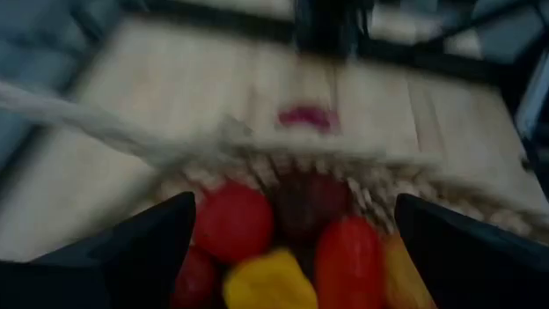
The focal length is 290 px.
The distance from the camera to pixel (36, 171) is 31.7 cm.
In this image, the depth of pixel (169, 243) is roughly 8.5 cm.
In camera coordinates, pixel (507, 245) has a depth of 6.5 cm.
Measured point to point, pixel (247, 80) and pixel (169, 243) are 38.5 cm apart.
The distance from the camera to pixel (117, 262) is 6.1 cm.
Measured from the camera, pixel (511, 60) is 51.1 cm away.
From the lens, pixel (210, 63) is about 44.9 cm away.
